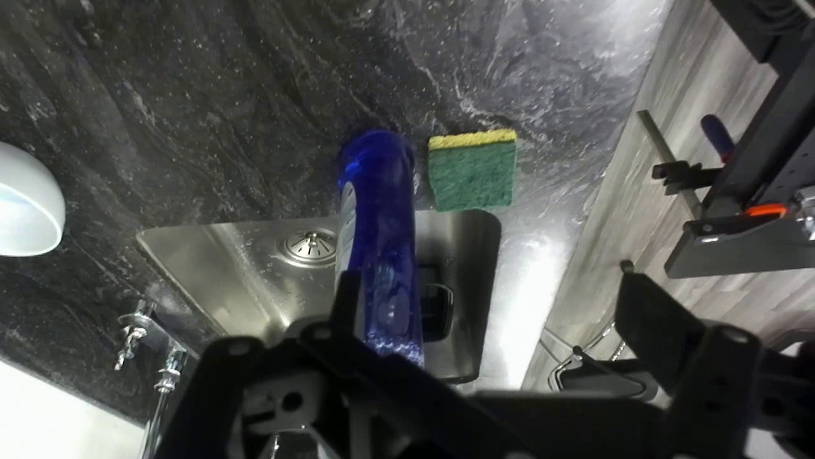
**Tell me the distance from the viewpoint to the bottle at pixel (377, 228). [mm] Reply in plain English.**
Along the camera's viewing axis, the bottle at pixel (377, 228) is 316mm out.

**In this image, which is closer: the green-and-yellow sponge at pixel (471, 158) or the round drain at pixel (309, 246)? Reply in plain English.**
Comparing the green-and-yellow sponge at pixel (471, 158) with the round drain at pixel (309, 246), the nearer to the camera is the green-and-yellow sponge.

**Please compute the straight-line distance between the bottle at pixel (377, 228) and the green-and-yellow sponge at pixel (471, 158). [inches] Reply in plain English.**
The green-and-yellow sponge at pixel (471, 158) lies at a distance from the bottle at pixel (377, 228) of about 4.4in.

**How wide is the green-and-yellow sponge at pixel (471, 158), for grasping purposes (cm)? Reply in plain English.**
Side to side, the width of the green-and-yellow sponge at pixel (471, 158) is about 7.1cm.

